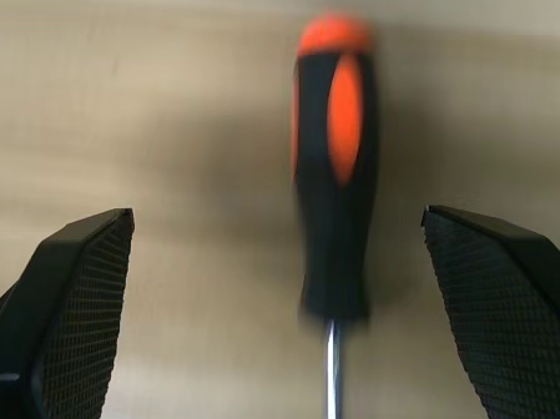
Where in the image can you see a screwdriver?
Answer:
(336,175)
